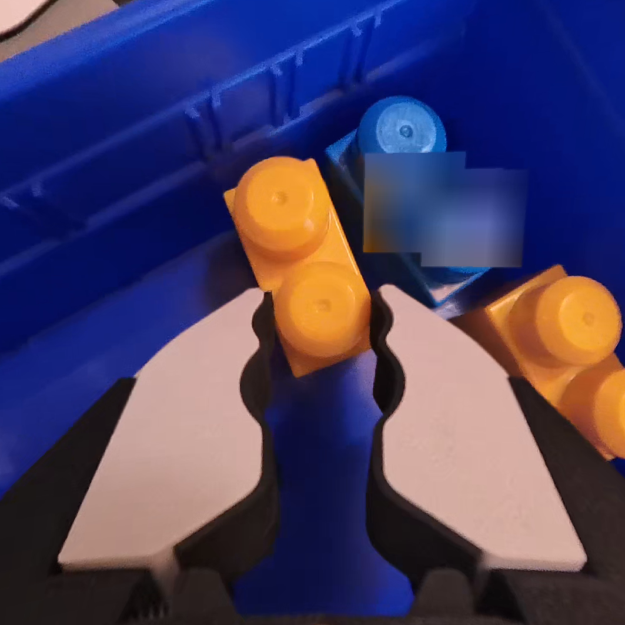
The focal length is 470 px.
> Given the spot at <447, 494> and the spot at <541, 256>, return the one farther from the camera.
The spot at <541, 256>
> What's the straight distance from the spot at <559, 428> over to the spot at <567, 160>?
Roughly 9.7 cm
> Between the spot at <559, 428> and the spot at <567, 160>, which is further from where the shot was taken?
The spot at <567, 160>
> If I'm looking through this camera, how far away is the spot at <284, 398>?
Roughly 18.4 cm
> i need the depth for the spot at <560, 100>
Roughly 13.5 cm
> How far is the spot at <376, 86> from me, looking through this camera?
Roughly 15.2 cm
